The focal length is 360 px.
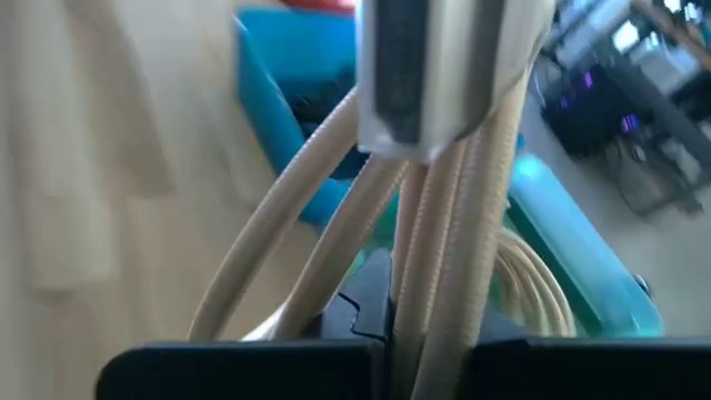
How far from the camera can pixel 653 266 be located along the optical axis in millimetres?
2170

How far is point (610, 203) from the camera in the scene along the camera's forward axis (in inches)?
93.66

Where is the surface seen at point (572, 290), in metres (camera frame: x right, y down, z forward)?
(0.207, 0.089, 0.351)

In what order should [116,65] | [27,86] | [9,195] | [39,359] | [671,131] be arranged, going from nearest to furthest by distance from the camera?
[39,359]
[9,195]
[27,86]
[116,65]
[671,131]

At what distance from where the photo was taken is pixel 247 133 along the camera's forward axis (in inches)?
12.36

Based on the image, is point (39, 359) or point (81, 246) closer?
point (39, 359)

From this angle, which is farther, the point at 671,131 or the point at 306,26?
the point at 671,131

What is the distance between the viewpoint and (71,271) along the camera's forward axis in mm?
202

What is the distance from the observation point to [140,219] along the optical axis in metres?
0.234

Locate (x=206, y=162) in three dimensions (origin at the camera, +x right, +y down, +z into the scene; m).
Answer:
(-0.122, -0.029, 0.280)

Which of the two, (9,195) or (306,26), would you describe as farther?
(306,26)

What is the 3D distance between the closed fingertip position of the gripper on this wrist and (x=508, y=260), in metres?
0.189

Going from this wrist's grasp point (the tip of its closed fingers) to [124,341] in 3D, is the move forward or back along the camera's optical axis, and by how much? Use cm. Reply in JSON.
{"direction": "forward", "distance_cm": 8.6}

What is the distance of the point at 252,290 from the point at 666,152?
303.2cm

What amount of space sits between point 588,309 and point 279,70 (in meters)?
0.378

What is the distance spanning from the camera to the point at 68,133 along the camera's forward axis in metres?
0.246

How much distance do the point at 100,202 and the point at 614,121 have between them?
282.5 cm

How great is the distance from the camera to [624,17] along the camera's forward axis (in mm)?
2653

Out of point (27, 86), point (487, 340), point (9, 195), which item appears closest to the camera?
point (487, 340)

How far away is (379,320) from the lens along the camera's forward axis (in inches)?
2.49

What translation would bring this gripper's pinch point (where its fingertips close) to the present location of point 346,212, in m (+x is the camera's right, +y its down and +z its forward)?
(-0.014, -0.016, -0.041)

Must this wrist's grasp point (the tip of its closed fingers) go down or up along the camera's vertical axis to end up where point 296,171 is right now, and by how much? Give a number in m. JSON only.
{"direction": "up", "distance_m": 0.024}

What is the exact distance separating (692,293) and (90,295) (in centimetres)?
298.0

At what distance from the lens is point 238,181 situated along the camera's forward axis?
0.283m

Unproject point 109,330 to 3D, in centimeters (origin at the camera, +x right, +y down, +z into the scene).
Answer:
(-13.8, 7.1, 19.4)

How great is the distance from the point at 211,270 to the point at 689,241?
3.377 meters

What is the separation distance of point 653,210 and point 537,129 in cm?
93.2
